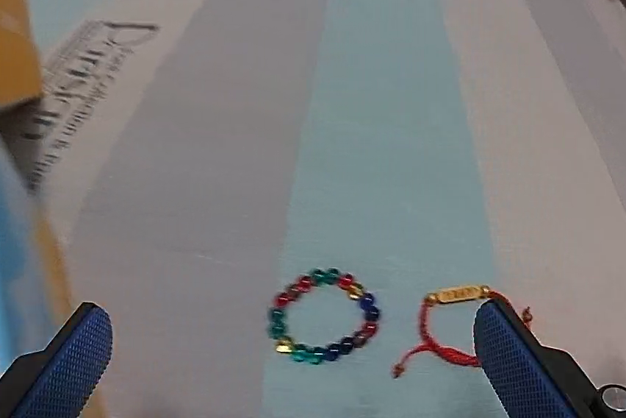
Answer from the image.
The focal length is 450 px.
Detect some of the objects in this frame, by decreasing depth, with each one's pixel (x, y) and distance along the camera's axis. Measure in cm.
- colorful beaded bracelet: [283, 345], 24.8 cm
- red string bracelet: [451, 355], 24.1 cm

